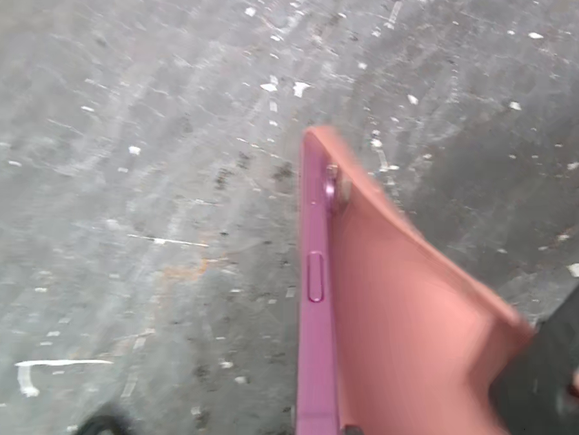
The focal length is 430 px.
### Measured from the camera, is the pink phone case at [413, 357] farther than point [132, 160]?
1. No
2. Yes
1. No

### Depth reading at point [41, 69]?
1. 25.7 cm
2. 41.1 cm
2. 41.1 cm

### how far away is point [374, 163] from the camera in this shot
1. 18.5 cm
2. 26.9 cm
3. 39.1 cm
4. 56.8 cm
2. 26.9 cm

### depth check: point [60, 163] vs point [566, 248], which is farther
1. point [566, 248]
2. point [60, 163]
2. point [60, 163]

